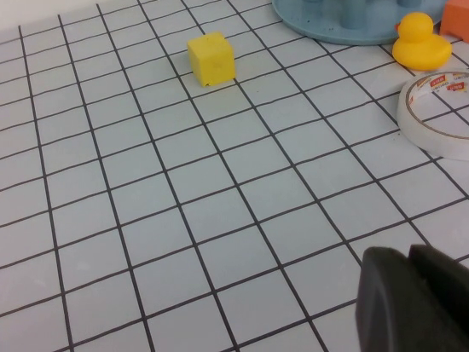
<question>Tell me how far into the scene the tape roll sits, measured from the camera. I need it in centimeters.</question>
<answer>39 cm</answer>
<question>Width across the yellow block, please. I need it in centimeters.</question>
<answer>4 cm</answer>
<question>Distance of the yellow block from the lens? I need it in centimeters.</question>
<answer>48 cm</answer>
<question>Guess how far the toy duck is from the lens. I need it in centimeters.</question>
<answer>46 cm</answer>
